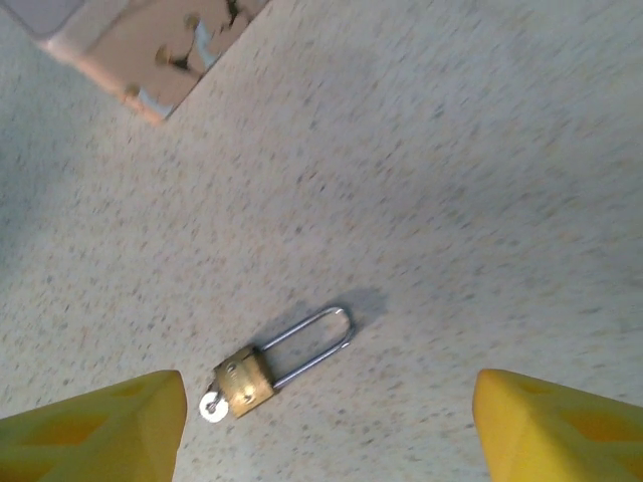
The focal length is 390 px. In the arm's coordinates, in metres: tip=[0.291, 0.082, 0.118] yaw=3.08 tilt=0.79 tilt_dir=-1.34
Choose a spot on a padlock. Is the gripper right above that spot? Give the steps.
Padlock: pixel (246, 380)
Where the gripper would land: (391, 375)
Gap right in the picture ~ -0.073 m
Gap up in the picture ~ -0.002 m
Picture right, in the arm's axes = (cos(yaw), sin(yaw)) = (cos(3.08), sin(3.08)) = (-0.998, 0.062)
Picture up, in the arm's axes = (-sin(yaw), cos(yaw)) = (-0.062, -0.998)
Move = gap right * picture right + gap up * picture up = -0.073 * (-0.998, 0.062) + (-0.002) * (-0.062, -0.998) = (0.073, -0.003) m
Goal = tip + move = (0.291, 0.082) + (0.073, -0.003) = (0.364, 0.079) m
Length of the move = sqrt(0.073**2 + (-0.003)**2) = 0.073 m
Lined up (within 0.02 m)? 0.073 >= 0.02, so no
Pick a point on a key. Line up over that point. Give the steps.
Key: pixel (212, 407)
Where the gripper would land: (391, 375)
Gap right in the picture ~ -0.099 m
Gap up in the picture ~ -0.017 m
Picture right, in the arm's axes = (cos(yaw), sin(yaw)) = (cos(3.08), sin(3.08)) = (-0.998, 0.062)
Picture up, in the arm's axes = (-sin(yaw), cos(yaw)) = (-0.062, -0.998)
Move = gap right * picture right + gap up * picture up = -0.099 * (-0.998, 0.062) + (-0.017) * (-0.062, -0.998) = (0.100, 0.011) m
Goal = tip + move = (0.291, 0.082) + (0.100, 0.011) = (0.391, 0.093) m
Length of the move = sqrt(0.100**2 + 0.011**2) = 0.101 m
Lined up already (within 0.02 m)? 0.101 >= 0.02, so no
